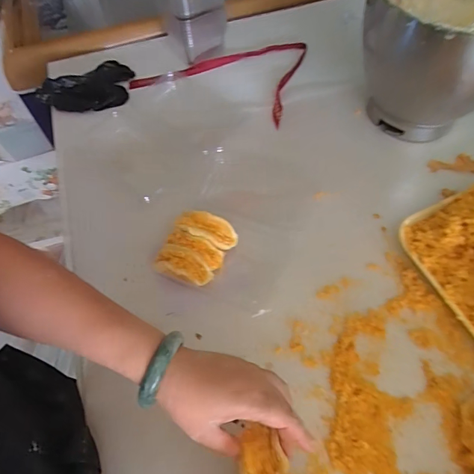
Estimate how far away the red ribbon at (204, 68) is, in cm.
72.2
